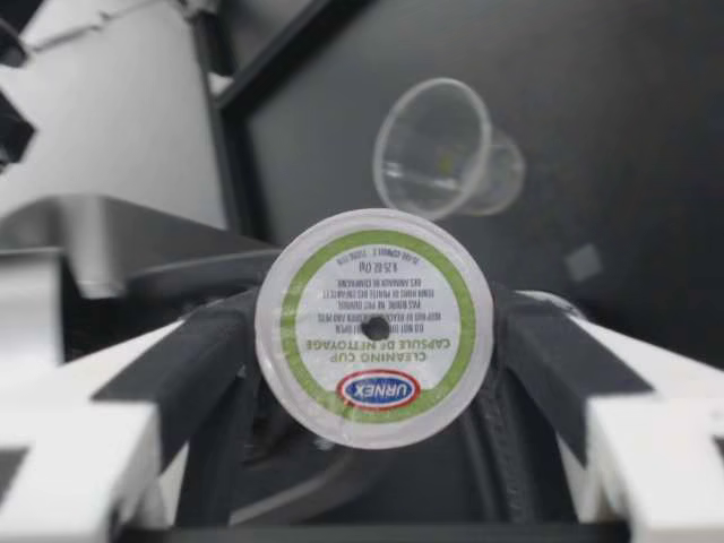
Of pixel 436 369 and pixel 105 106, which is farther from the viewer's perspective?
pixel 105 106

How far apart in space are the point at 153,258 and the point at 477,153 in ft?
0.89

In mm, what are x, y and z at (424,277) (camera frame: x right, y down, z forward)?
(6, 2, 114)

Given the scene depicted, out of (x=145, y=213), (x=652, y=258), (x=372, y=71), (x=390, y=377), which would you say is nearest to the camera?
(x=390, y=377)

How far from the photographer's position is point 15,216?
31.0 cm

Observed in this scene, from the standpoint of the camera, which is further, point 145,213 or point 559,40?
point 559,40

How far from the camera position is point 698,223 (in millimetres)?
404

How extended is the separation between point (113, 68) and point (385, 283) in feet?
2.12

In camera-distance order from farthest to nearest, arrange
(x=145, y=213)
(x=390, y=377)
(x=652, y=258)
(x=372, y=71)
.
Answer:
(x=372, y=71) → (x=652, y=258) → (x=145, y=213) → (x=390, y=377)

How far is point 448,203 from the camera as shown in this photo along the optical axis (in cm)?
49.7

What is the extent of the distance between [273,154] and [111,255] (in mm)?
384

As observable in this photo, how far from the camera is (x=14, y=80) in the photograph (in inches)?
23.80

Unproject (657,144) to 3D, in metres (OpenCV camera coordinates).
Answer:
(0.161, -0.073, 0.425)

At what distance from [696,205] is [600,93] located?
0.10 metres

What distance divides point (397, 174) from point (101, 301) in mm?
247

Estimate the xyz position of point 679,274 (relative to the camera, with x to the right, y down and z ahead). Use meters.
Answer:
(0.167, 0.004, 0.408)

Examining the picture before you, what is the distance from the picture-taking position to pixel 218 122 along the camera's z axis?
71.2 cm

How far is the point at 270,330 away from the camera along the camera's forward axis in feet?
0.37

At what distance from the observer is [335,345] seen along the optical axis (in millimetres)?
114

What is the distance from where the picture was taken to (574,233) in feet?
1.49

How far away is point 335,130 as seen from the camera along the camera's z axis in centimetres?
62.0

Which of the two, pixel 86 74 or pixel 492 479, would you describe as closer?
pixel 492 479

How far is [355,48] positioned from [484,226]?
215 millimetres
